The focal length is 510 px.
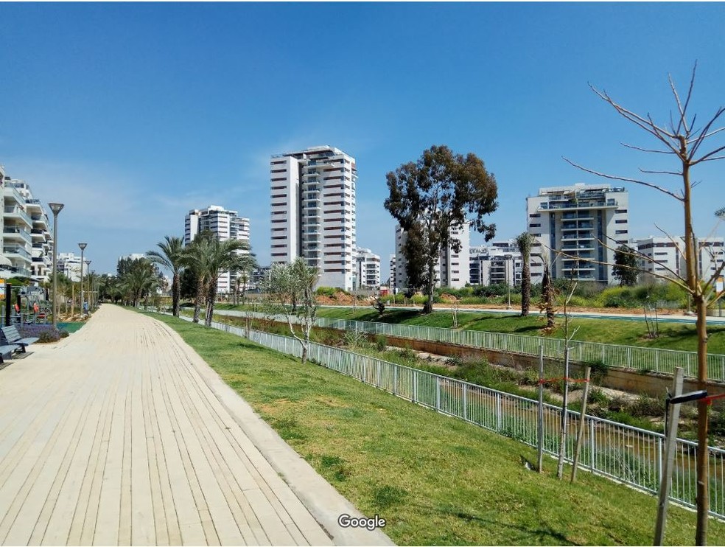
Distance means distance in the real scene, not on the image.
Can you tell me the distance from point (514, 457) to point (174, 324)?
28.1m

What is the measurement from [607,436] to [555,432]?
7.23 ft

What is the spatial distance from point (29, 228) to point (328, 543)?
7306cm

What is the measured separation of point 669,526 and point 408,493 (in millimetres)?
3071

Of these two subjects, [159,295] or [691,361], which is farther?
[159,295]

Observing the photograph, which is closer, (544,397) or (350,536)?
(350,536)

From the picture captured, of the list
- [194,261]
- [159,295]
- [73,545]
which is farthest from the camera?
[159,295]

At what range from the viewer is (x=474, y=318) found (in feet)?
108

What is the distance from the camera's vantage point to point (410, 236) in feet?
125

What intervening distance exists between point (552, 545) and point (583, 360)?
16.2 metres

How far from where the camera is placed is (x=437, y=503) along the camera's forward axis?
16.1ft

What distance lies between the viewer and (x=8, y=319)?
22.2m

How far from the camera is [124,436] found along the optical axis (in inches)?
275

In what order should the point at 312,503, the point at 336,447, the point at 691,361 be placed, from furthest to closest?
1. the point at 691,361
2. the point at 336,447
3. the point at 312,503

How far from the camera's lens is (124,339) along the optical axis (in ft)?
71.9

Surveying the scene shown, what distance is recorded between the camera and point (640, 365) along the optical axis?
55.2 feet

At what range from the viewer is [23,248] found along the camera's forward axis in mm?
56469

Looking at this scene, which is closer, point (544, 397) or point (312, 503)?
point (312, 503)

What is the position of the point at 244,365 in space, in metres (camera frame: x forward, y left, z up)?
(14.16, 3.23, -2.52)

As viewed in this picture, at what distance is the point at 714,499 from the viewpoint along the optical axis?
7.61 meters

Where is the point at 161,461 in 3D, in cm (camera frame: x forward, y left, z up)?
(593, 231, -216)

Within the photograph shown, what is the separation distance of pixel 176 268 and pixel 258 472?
144 ft

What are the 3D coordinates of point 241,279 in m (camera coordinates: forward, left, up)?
(68.56, 16.14, -0.74)
